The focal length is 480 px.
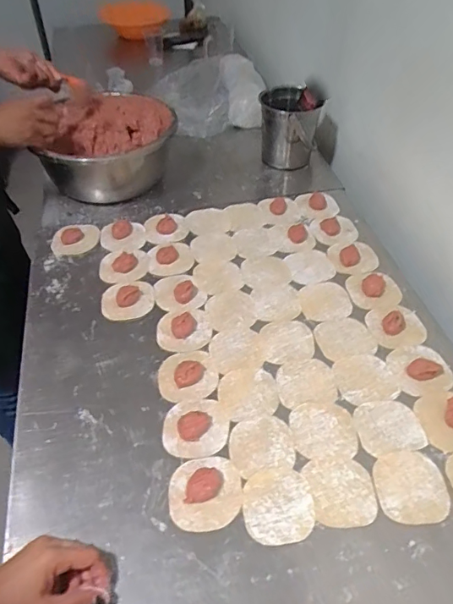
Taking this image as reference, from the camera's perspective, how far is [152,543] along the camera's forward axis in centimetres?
50.7

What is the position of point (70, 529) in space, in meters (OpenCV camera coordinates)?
(-0.167, 0.243, 0.517)

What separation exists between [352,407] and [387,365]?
0.089m

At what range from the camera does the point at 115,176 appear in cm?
84.9

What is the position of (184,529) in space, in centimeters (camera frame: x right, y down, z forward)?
(-4.5, 24.3, 51.4)

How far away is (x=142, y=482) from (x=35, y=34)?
0.601 meters

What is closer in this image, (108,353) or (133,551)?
(133,551)

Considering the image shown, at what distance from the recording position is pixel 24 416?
0.613 metres

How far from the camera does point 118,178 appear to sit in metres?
0.861

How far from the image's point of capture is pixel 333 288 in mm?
762

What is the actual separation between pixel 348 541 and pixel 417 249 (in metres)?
0.568

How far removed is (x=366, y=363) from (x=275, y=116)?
0.516 metres

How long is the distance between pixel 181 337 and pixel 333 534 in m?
0.319

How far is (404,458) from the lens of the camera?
0.566m

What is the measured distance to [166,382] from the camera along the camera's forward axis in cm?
64.1

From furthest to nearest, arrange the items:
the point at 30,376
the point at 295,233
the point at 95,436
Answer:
the point at 295,233, the point at 30,376, the point at 95,436

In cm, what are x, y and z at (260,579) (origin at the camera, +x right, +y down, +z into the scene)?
(3.4, 27.6, 48.1)

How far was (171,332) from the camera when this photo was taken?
68.8 cm

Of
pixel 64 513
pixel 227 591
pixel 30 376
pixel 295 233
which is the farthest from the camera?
pixel 295 233

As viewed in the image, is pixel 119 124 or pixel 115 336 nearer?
pixel 115 336

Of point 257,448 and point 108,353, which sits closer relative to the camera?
point 257,448

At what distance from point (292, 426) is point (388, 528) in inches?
5.89

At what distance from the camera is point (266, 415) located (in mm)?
607
